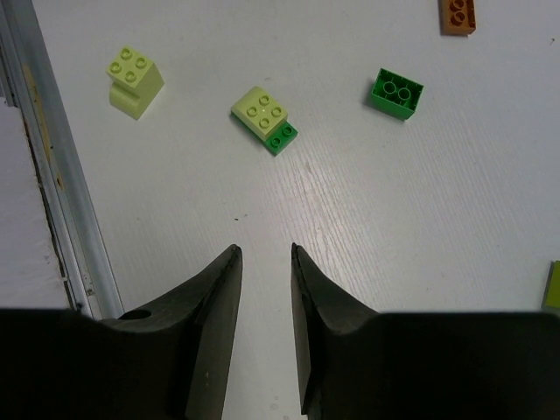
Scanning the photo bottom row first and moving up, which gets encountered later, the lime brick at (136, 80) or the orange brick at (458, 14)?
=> The orange brick
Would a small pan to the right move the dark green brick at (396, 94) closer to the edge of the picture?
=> No
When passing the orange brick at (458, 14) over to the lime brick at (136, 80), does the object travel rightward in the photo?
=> No
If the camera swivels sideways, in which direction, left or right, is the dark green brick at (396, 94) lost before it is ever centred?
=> Left
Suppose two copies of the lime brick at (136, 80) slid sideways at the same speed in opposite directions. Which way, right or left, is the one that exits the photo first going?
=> Left
